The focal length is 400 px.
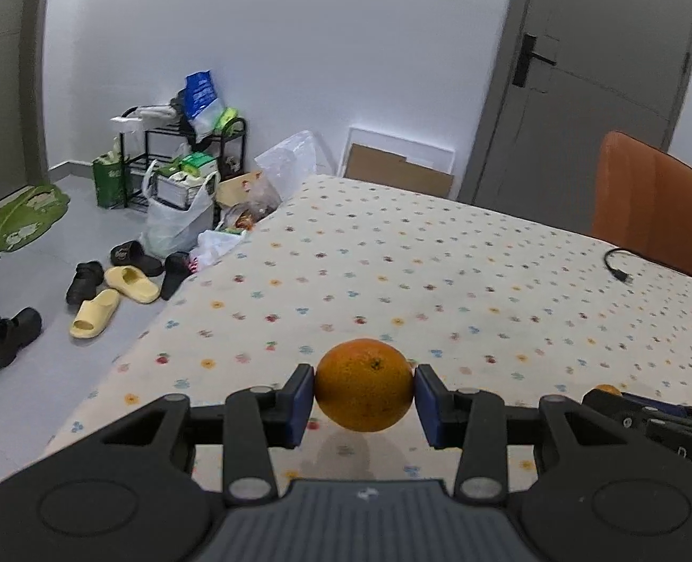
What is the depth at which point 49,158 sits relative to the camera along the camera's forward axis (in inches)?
73.65

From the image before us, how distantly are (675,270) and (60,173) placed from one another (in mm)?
2846

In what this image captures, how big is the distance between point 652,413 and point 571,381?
0.100 metres

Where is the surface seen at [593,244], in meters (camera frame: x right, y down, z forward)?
(0.316, -0.046, 0.435)

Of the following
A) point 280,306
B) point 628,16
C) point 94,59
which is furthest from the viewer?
point 94,59

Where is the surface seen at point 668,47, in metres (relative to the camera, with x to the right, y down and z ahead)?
(1.336, -0.991, 1.017)

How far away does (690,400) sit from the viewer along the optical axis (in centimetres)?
21.5

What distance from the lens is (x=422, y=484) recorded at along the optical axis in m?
0.060

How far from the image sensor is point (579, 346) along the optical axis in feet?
0.858

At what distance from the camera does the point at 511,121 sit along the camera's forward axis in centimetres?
140.0

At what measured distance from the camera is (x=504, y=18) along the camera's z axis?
119.1 cm

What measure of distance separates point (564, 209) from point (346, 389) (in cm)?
171.6

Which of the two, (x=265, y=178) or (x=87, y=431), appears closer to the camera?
(x=87, y=431)

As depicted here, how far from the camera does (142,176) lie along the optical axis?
1796 mm

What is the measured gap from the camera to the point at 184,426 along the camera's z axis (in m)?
0.085

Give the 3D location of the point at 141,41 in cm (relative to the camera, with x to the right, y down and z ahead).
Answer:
(-103.4, -118.1, 150.8)

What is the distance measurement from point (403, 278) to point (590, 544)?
0.874 ft

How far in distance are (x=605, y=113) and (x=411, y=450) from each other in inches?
66.43

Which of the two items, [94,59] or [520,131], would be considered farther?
[94,59]

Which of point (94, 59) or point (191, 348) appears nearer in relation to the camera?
point (191, 348)

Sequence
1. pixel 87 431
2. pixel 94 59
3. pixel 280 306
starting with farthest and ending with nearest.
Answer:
pixel 94 59
pixel 280 306
pixel 87 431

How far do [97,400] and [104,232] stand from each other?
5.888 ft

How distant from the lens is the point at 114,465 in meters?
0.060
